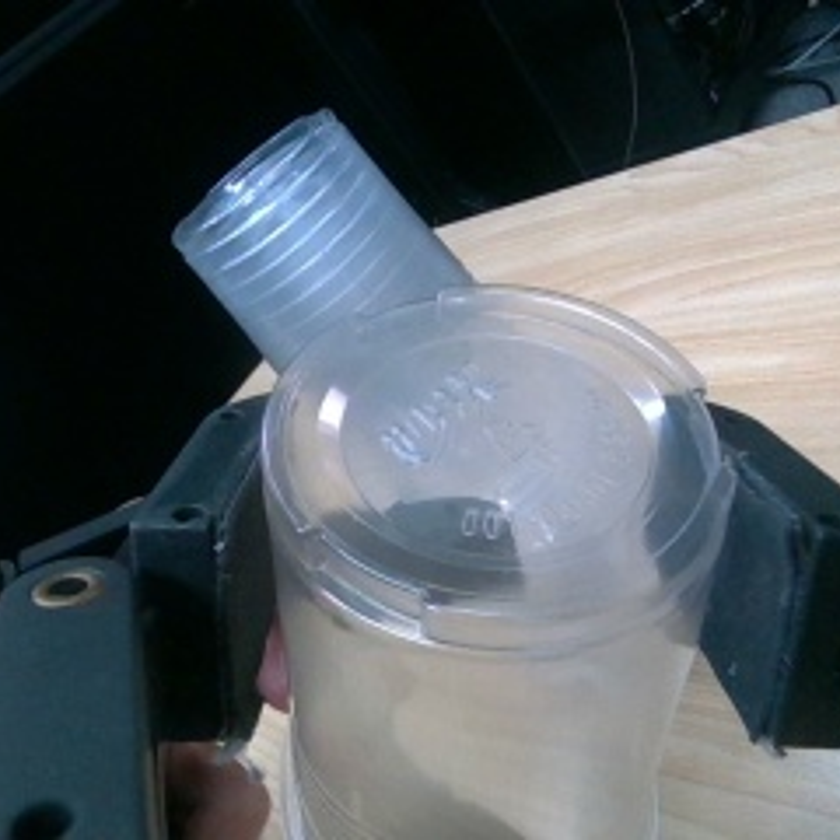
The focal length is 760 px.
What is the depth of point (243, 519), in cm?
8.6
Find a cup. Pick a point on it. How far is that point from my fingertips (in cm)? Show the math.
Where the fingertips would meet: pixel (457, 477), depth ~ 11.2 cm
Cup: pixel (498, 481), depth ~ 8.8 cm
Ahead = object depth - fingertip depth = 8.8 - 11.2 = -2.4 cm
Right of the fingertips ~ 0.3 cm
Down from the fingertips ~ -0.1 cm
Distance = sqrt(ahead**2 + right**2 + down**2) = sqrt((-2.4)**2 + 0.3**2 + (-0.1)**2) = 2.4 cm
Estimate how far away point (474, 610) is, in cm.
7.8
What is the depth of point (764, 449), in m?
0.091
